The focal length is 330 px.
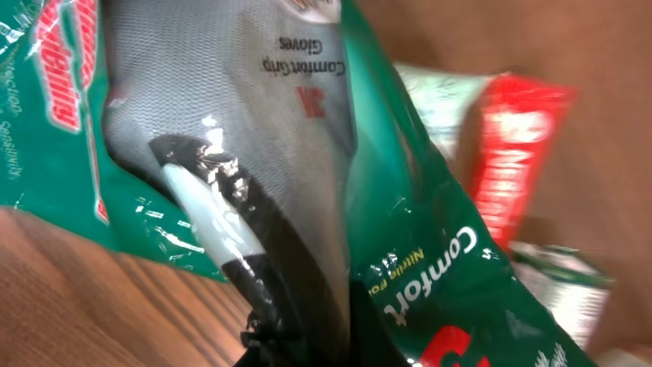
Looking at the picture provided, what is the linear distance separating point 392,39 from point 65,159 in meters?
0.182

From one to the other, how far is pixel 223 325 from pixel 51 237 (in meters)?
0.109

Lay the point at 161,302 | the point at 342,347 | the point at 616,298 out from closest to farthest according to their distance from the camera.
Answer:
the point at 342,347 < the point at 161,302 < the point at 616,298

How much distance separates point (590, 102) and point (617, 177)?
2.15 inches

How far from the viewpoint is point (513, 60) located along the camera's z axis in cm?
18.4

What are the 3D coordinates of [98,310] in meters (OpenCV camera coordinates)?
(-0.137, 0.075, 0.195)

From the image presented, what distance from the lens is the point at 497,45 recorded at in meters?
0.182

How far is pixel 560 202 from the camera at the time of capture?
0.208 m

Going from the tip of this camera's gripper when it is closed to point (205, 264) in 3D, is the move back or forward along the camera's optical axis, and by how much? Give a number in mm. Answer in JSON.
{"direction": "forward", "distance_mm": 94}

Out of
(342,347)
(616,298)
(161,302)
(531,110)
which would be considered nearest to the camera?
(342,347)

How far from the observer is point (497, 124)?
0.180 meters

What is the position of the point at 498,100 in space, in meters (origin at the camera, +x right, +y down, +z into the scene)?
(0.093, -0.045, 0.178)

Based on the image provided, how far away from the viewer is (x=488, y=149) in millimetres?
184

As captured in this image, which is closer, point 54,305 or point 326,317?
point 326,317

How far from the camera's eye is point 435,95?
0.594 feet

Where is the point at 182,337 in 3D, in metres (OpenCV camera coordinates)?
(-0.090, 0.096, 0.204)

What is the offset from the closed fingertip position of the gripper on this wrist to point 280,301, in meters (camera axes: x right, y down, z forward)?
(-0.009, -0.010, -0.029)

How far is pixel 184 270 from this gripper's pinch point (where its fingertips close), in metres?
0.130

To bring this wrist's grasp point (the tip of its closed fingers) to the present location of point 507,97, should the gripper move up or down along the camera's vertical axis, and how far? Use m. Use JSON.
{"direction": "up", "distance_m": 0.081}

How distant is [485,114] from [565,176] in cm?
7.4

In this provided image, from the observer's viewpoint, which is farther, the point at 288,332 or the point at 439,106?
the point at 439,106

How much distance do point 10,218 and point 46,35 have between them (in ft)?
0.328

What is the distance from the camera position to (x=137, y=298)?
0.195m

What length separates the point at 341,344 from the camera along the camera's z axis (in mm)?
62

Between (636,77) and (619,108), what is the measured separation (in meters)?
0.019

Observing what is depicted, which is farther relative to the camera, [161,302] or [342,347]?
[161,302]

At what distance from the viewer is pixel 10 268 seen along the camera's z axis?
18.4cm
